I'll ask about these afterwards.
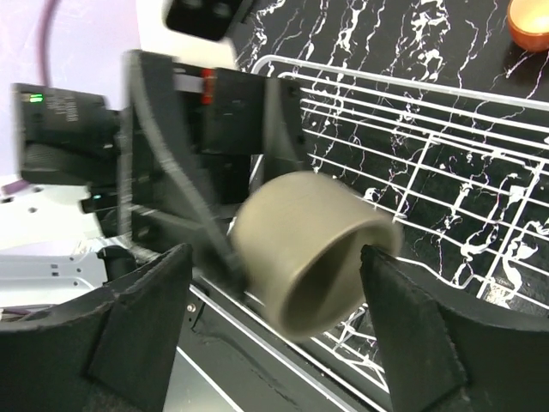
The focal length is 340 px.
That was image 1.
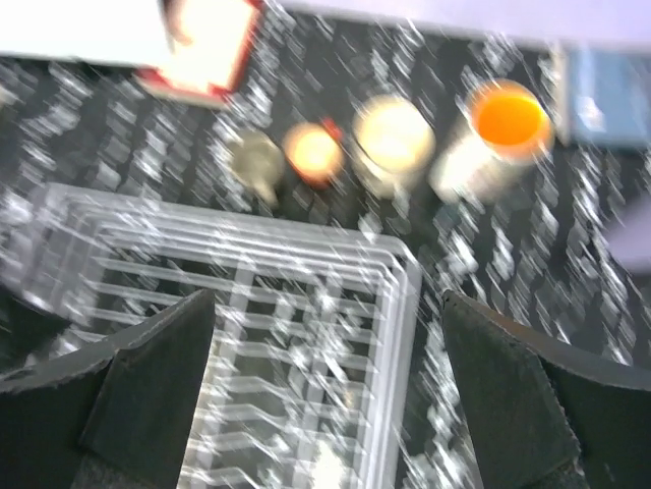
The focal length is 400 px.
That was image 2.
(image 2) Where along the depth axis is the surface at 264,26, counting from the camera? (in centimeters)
62.4 centimetres
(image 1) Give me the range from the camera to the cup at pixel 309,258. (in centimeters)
11.1 centimetres
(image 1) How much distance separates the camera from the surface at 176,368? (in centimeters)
56.1 centimetres
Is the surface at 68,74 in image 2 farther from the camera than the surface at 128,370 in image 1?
yes
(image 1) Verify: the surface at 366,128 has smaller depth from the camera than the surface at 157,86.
no
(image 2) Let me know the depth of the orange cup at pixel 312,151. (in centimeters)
50.1 centimetres
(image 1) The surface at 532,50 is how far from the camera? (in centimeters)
35.7 centimetres
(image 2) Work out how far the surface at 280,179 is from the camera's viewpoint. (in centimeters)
55.2 centimetres
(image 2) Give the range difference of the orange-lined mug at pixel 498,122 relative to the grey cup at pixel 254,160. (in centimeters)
-6.8 centimetres
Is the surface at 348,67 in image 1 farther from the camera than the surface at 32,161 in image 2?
no
